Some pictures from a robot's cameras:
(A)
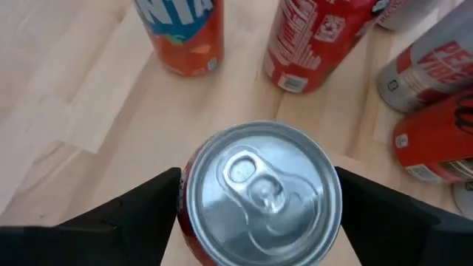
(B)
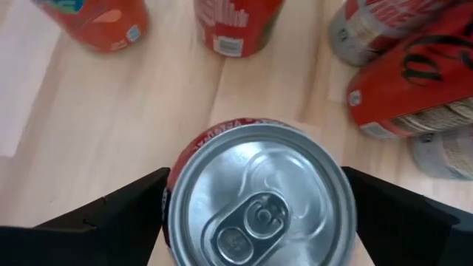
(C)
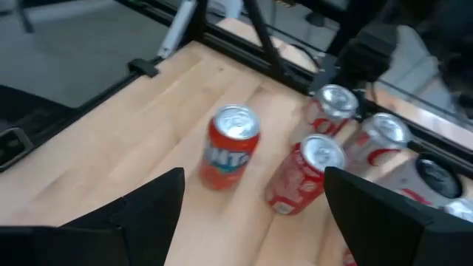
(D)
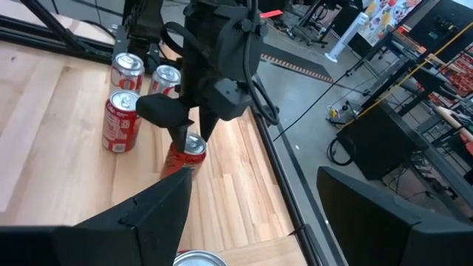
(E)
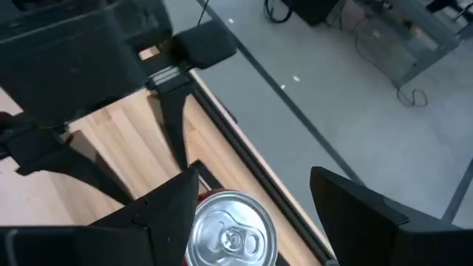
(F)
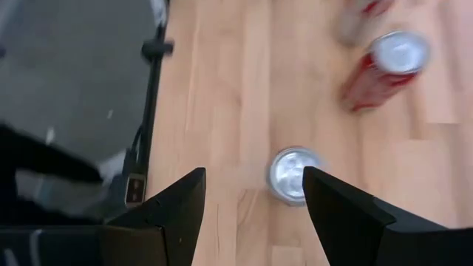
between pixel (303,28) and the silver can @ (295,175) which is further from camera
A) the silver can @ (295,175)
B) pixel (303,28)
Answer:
B)
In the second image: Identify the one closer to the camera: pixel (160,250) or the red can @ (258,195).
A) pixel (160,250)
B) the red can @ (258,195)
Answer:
B)
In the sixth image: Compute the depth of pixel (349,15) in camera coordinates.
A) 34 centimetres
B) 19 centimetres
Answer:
A)
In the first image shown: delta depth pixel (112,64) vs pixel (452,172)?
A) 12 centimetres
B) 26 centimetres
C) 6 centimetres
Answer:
C)
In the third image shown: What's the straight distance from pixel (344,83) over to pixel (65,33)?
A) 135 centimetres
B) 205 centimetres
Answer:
B)
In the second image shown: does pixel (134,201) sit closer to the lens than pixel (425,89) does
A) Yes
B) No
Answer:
A)
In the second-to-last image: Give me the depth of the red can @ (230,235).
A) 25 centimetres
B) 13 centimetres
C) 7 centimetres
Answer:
B)
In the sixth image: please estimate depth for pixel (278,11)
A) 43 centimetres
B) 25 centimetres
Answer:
A)
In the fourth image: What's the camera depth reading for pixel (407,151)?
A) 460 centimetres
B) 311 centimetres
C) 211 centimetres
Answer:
C)
